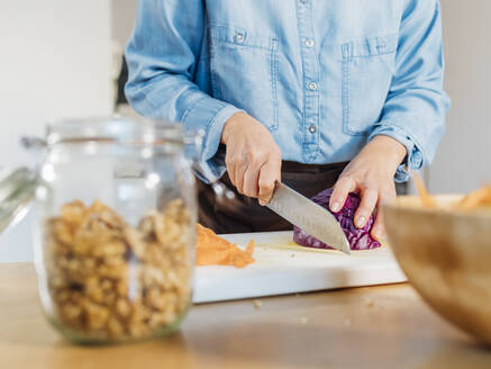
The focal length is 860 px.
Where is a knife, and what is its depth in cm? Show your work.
Pixel: (308, 216)
Endpoints: (274, 191), (349, 248)
Apparent span = √((349 - 274)² + (248 - 191)²) = 94 px
Physical span ≈ 15.5 cm
Depth = focal length · physical span / apparent span = 860 · 15.5 / 94 = 141.8 cm
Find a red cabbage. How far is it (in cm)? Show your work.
Pixel: (344, 222)
Endpoints: (294, 226), (371, 227)
Apparent span = √((371 - 294)² + (227 - 226)²) = 77 px
Physical span ≈ 13.1 cm
Depth = focal length · physical span / apparent span = 860 · 13.1 / 77 = 146.3 cm
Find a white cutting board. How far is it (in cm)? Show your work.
Pixel: (292, 270)
Endpoints: (196, 275), (396, 263)
Apparent span = √((396 - 196)² + (275 - 263)²) = 200 px
Physical span ≈ 28.4 cm
Depth = focal length · physical span / apparent span = 860 · 28.4 / 200 = 122.1 cm
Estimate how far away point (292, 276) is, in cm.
119.5
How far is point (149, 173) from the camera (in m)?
1.02
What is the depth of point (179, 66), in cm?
177.5
